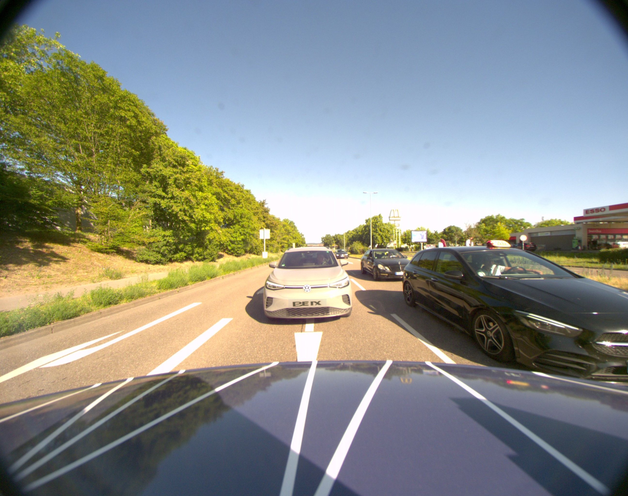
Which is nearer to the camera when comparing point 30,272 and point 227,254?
point 30,272

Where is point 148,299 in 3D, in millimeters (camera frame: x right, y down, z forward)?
(-5504, 1613, 7278)

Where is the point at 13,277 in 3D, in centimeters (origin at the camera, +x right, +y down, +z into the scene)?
(-1122, 101, 819)

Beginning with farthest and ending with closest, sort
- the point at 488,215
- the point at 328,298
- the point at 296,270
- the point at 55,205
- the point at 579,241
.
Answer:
the point at 488,215, the point at 579,241, the point at 55,205, the point at 296,270, the point at 328,298

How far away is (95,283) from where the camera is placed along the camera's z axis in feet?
31.6

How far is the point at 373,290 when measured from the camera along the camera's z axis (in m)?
8.50

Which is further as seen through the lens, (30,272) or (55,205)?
(55,205)

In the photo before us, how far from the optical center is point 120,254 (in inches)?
553

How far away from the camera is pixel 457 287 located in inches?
138

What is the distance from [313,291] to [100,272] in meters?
12.5

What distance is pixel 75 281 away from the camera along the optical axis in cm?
937

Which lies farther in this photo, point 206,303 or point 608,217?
point 608,217

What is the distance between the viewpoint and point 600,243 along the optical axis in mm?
34565

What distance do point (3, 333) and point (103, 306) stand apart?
1.87m

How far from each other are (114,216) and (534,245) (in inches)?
2194

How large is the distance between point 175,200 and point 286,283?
43.0 ft

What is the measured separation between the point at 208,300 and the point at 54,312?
3.57 metres

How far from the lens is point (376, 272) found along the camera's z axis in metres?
9.72

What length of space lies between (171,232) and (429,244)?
210 feet

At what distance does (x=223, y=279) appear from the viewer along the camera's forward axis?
41.6 ft

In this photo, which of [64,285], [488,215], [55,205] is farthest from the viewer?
[488,215]

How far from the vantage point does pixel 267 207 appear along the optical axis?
44.2m

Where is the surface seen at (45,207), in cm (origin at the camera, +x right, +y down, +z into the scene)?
(-1262, -201, 1033)
